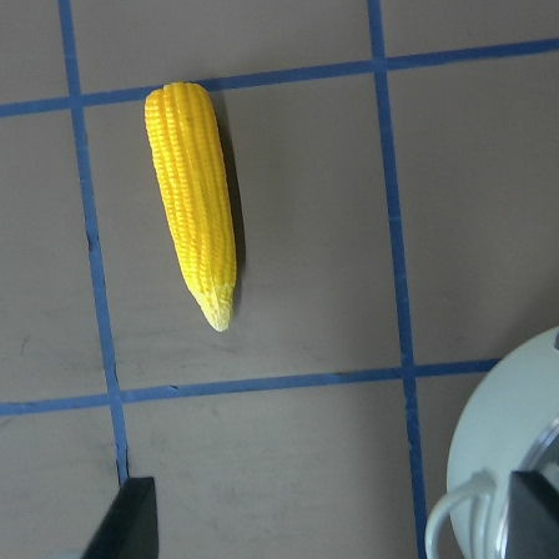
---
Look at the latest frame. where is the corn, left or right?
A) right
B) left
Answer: B
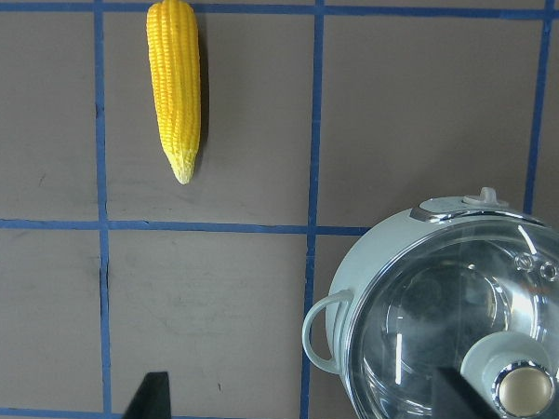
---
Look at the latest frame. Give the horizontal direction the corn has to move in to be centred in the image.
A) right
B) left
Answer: A
